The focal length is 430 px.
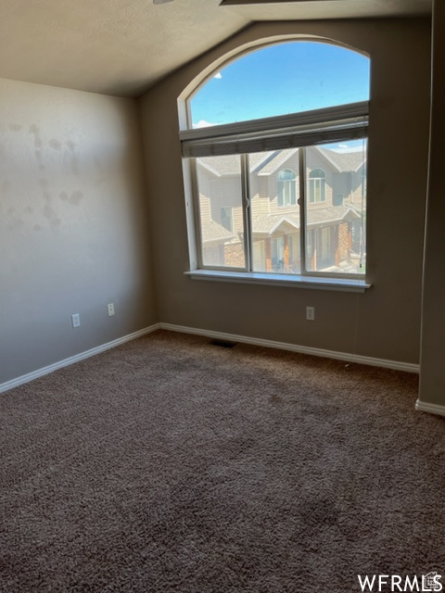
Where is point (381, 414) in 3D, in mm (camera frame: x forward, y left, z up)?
(2637, -979, -728)

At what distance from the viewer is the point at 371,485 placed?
6.63 feet

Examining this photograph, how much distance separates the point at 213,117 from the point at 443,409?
2955 mm

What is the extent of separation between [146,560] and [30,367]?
2217 mm

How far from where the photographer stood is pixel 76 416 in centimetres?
283

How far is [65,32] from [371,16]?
2012 millimetres

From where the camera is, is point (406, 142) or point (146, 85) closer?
point (406, 142)

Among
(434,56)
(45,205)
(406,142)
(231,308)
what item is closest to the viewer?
(434,56)

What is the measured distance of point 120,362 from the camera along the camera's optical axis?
12.1 ft

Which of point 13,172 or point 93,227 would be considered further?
point 93,227

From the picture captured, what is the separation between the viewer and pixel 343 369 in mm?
3322

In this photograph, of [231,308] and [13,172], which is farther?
[231,308]

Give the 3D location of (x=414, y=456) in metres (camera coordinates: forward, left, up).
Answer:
(2.21, -0.99, -0.83)

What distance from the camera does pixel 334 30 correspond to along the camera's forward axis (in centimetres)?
304

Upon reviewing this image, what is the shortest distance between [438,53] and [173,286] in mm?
2925

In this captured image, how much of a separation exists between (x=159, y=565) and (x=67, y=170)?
3.02 meters

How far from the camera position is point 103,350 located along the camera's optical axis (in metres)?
4.00

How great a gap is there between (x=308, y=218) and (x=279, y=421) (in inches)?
67.8

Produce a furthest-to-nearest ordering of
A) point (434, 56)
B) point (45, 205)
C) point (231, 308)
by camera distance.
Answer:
1. point (231, 308)
2. point (45, 205)
3. point (434, 56)

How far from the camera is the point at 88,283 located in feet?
12.6

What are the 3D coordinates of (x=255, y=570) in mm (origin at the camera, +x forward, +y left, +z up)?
(1601, -123, -1024)

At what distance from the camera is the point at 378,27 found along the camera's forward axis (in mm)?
2879

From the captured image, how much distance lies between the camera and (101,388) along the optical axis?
10.6 feet
